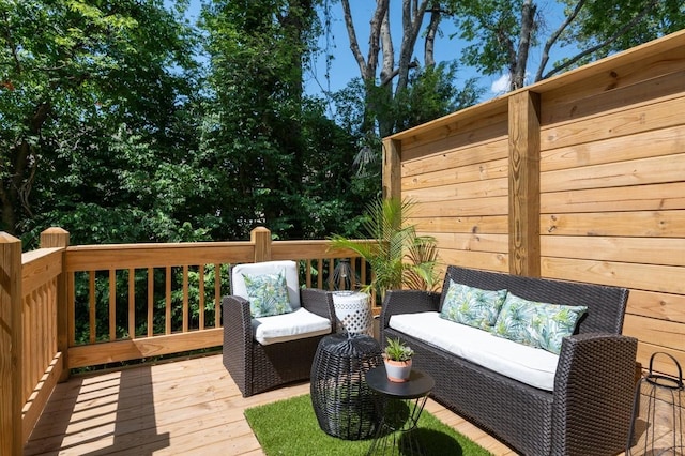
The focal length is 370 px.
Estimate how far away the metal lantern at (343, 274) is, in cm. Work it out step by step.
Edge pixels: (344, 258), (344, 289)
Real size ~ 32.7 cm
Size in pixels = 289 - 258 = 31 px
Depth = focal length * real size / size in pixels = 370 * 32.7 / 31 = 390.3 cm
